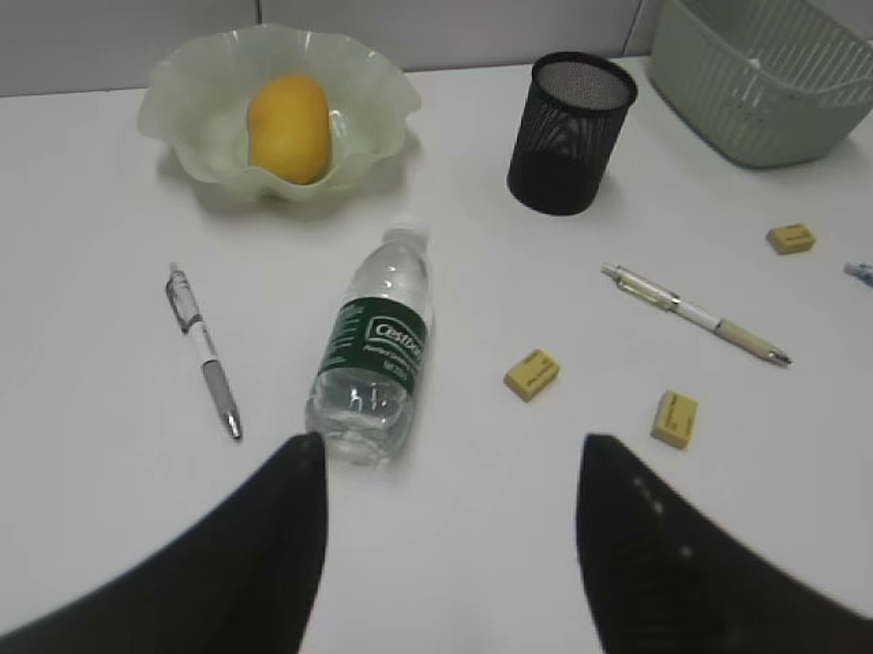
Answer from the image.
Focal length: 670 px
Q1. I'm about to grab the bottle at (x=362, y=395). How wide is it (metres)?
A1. 0.054 metres

